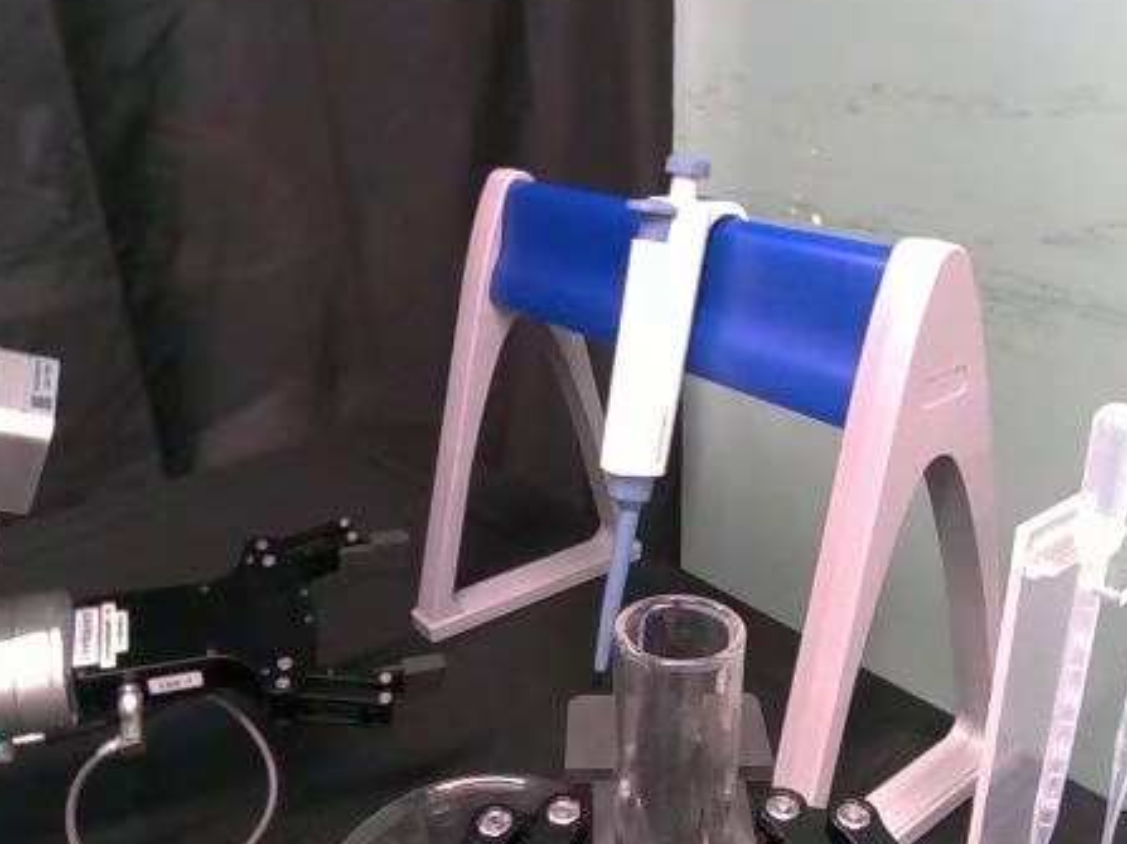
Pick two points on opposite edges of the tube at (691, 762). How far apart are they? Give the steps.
Physical size ≈ 1.7 cm
Endpoints: (619, 761), (737, 764)
Size in pixels = √((737 - 619)² + (764 - 761)²) = 118 px
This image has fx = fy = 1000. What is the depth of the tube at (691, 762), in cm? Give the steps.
Depth = focal length × physical size / size in pixels = 1000 × 1.7 / 118 = 14.4 cm
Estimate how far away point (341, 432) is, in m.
0.932
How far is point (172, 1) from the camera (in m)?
0.738
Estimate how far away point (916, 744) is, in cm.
51.2
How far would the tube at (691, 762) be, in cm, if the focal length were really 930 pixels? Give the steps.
Depth = focal length × physical size / size in pixels = 930 × 1.7 / 118 = 13.4 cm
